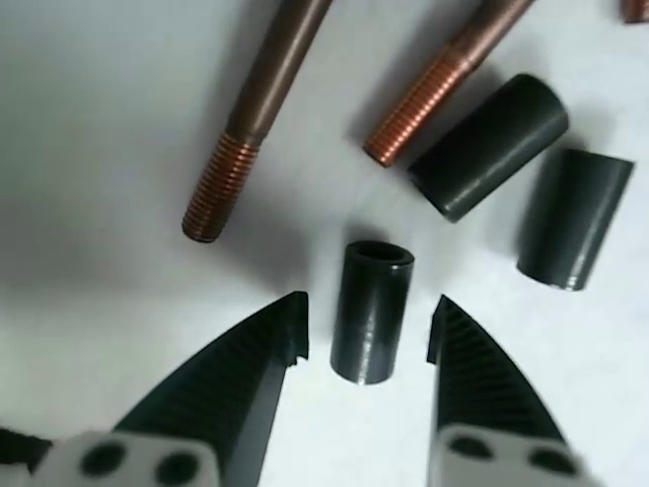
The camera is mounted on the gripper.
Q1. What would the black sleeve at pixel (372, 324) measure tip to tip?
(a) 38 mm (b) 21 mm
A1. a

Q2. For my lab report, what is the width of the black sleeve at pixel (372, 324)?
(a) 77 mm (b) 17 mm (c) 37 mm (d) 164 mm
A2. b

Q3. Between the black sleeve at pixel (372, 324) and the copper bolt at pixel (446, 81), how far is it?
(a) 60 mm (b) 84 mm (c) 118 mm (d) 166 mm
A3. a

